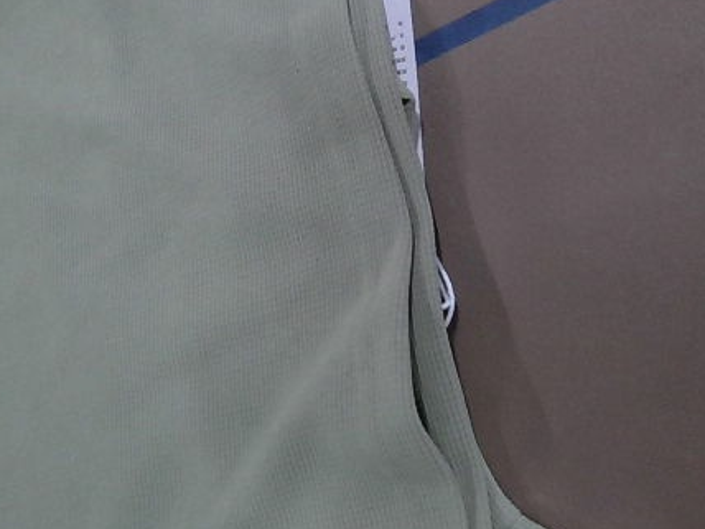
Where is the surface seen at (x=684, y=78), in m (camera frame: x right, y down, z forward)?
(0.105, -0.059, 0.234)

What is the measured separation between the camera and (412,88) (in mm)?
276

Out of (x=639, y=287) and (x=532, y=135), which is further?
(x=532, y=135)

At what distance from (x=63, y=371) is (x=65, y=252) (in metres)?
0.050

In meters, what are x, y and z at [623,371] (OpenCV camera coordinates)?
(0.084, 0.033, 0.231)

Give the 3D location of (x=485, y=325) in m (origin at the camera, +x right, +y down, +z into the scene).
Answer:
(0.044, 0.020, 0.253)

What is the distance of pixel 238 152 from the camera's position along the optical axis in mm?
303

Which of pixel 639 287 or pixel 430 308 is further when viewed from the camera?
pixel 430 308

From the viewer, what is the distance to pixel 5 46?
1.224ft

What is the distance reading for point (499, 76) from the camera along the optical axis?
0.857ft

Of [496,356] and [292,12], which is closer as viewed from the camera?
[496,356]

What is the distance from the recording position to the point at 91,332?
12.73 inches

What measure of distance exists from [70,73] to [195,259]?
0.115 meters

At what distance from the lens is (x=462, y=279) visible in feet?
0.849

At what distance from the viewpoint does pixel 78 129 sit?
34.3cm

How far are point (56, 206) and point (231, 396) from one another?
12.3 centimetres

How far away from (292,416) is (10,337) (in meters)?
0.145

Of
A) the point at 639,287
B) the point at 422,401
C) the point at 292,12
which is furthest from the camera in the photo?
the point at 292,12

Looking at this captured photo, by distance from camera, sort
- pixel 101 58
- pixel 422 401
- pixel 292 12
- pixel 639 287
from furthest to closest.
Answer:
pixel 101 58 → pixel 292 12 → pixel 422 401 → pixel 639 287

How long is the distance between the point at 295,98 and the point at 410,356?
110 mm

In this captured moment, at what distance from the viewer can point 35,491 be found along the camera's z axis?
1.067 ft

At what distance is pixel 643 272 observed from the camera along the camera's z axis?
23.2 cm

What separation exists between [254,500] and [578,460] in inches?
4.65
